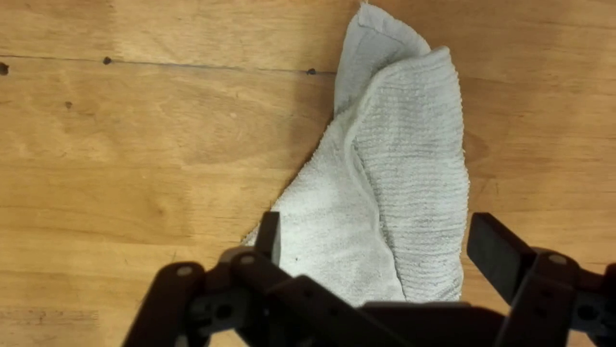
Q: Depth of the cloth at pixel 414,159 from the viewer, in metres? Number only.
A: 0.251
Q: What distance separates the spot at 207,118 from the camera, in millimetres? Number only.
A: 264
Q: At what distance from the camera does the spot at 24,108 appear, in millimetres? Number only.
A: 262
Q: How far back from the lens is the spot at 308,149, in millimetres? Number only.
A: 272
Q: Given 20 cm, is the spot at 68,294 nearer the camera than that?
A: No.
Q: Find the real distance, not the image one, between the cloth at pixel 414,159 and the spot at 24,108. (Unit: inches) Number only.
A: 11.4
